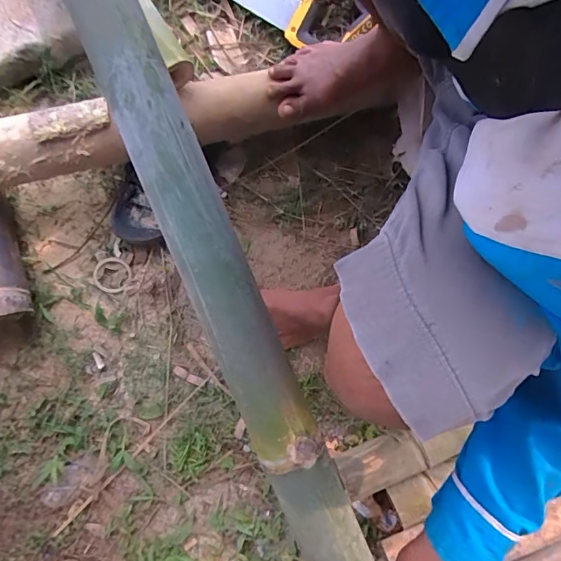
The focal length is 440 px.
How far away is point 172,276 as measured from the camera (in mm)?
714

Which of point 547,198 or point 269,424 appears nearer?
point 547,198

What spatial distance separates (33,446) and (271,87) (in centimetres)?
66.5

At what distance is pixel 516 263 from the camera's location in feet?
0.576

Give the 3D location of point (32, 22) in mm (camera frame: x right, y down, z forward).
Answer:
(-382, -398, 671)

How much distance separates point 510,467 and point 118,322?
57.7 cm

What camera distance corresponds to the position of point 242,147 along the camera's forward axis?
73.2 centimetres

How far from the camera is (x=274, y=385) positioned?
1.188 ft

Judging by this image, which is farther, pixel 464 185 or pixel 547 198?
pixel 464 185

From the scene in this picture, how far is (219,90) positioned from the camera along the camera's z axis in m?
0.644

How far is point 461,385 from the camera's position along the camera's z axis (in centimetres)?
19.8

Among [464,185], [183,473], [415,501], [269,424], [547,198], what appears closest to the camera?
[547,198]

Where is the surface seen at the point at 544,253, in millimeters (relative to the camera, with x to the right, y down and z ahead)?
(97, -10, 160)

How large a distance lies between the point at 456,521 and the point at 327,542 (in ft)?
0.397

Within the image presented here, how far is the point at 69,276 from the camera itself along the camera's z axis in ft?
2.309

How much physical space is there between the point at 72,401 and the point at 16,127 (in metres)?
0.414

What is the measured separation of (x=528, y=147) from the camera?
0.515ft

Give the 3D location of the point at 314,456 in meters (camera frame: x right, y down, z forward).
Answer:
(0.029, 0.150, 0.369)

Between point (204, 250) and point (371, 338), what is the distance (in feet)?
0.609

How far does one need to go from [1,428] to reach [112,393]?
0.588 ft

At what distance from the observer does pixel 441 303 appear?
0.197 metres

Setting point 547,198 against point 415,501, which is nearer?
point 547,198

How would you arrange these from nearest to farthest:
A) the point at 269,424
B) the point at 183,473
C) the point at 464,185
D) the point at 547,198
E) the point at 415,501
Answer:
the point at 547,198, the point at 464,185, the point at 269,424, the point at 415,501, the point at 183,473
